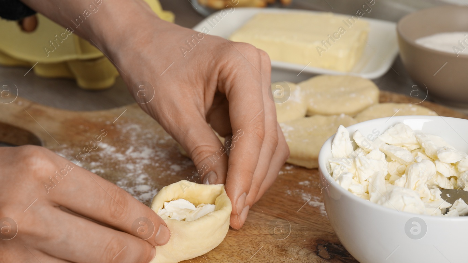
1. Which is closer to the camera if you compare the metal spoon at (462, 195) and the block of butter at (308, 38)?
The metal spoon
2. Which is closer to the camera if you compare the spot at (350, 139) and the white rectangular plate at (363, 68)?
The spot at (350, 139)
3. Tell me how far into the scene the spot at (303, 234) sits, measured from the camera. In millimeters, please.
About 473 mm
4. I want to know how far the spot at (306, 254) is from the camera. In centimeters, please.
About 45.3 cm
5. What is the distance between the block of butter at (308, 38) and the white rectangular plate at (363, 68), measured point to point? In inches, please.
About 2.5 in
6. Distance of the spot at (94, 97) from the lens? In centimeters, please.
About 69.3 cm
